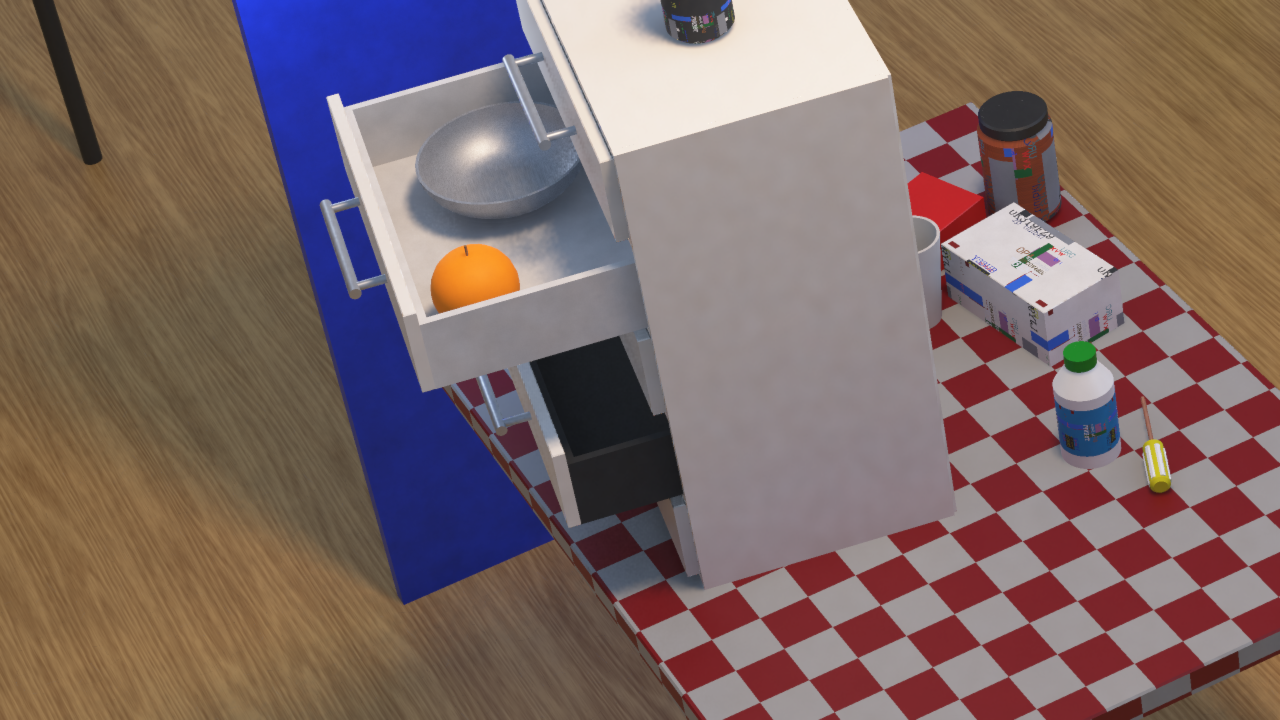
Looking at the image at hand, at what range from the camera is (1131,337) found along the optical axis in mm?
3603

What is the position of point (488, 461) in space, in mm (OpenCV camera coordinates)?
(-178, 119, 4387)

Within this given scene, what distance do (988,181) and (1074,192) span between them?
1.137 m

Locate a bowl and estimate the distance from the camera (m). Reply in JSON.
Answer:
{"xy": [496, 162], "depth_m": 3.471}

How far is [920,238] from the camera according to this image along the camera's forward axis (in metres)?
3.652

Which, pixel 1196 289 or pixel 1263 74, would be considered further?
pixel 1263 74

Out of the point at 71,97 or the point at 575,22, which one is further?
the point at 71,97

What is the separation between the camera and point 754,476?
11.016 feet

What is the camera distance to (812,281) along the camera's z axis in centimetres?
324.7

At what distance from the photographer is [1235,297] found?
4638mm

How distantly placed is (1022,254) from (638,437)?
0.451 m

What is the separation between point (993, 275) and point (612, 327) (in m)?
0.518

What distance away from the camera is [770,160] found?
3.162m

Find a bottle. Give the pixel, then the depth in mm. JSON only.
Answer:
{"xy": [1086, 409], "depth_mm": 3419}

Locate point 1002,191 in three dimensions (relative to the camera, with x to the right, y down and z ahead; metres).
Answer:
(0.363, -0.169, 3.738)

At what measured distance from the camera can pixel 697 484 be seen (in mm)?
3347

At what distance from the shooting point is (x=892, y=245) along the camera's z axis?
10.650ft

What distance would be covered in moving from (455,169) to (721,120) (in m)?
0.404

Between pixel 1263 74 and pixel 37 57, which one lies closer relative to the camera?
pixel 1263 74
